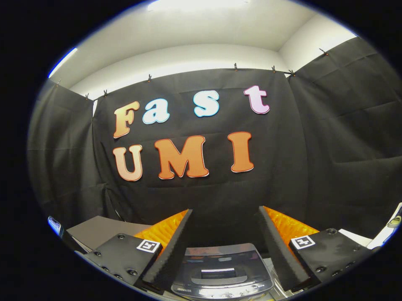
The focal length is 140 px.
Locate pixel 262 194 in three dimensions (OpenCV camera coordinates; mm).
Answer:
(432, 363, 868)

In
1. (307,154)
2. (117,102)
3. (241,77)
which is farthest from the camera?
(117,102)

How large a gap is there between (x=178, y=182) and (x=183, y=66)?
4.131ft

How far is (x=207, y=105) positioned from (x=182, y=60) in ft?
2.589

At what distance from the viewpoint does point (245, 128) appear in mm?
931

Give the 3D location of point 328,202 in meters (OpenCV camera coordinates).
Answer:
(0.902, 0.433, 0.600)

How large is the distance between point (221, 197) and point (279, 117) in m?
0.824

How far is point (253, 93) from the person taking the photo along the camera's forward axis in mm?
957

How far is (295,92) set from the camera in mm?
915

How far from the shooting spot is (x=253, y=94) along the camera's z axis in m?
0.955

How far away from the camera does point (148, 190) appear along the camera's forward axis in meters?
1.016

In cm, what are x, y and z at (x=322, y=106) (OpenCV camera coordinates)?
(88.6, -40.6, 67.5)

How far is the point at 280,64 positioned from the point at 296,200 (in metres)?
1.628

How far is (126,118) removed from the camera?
1.097m

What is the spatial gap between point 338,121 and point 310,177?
0.555 m

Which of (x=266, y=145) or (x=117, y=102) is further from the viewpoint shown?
(x=117, y=102)

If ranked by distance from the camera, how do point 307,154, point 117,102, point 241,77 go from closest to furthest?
1. point 307,154
2. point 241,77
3. point 117,102

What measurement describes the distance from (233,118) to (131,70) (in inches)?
57.14

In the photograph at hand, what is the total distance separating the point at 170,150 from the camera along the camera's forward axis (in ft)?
3.253

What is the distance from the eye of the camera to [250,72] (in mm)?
992

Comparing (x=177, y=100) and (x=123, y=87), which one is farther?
(x=123, y=87)

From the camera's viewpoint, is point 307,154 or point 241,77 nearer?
point 307,154

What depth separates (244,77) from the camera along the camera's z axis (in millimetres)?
991
